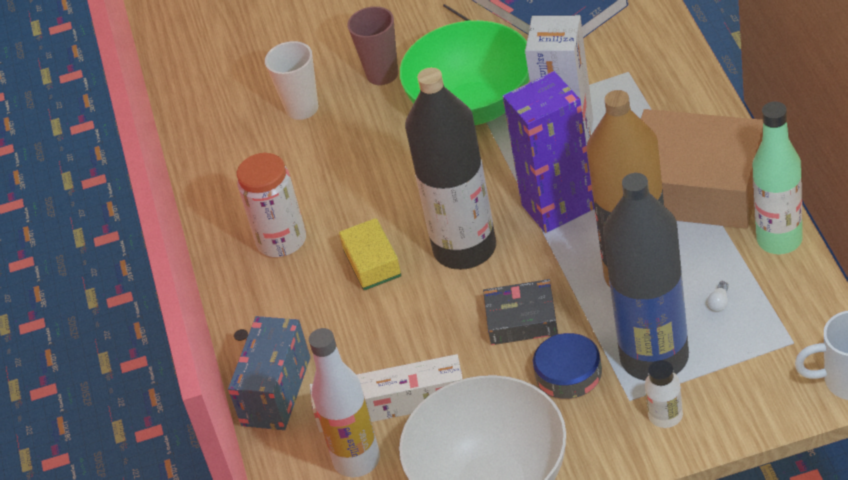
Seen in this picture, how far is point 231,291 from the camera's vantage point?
108.40 inches

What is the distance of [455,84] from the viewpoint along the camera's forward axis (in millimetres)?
2961

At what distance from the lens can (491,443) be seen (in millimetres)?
2496

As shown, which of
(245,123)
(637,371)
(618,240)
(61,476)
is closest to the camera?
(618,240)

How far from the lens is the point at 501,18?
3.056 metres

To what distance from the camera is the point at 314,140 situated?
9.630ft

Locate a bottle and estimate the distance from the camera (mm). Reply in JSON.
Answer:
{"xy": [663, 395], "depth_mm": 2438}

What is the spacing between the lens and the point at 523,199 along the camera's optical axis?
108.51 inches

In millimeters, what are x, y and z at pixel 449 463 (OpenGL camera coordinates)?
(31, -274, -2482)

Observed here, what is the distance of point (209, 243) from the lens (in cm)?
282.3

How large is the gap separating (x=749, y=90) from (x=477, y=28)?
3.418 ft

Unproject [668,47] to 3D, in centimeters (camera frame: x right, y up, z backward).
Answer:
(35.6, 28.1, -295.5)

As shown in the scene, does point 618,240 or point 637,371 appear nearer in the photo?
point 618,240

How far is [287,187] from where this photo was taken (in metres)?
2.709

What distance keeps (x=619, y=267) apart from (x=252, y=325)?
50.0 centimetres

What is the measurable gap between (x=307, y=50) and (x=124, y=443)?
3.144 feet

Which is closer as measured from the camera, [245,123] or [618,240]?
[618,240]

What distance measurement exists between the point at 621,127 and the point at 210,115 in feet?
2.590
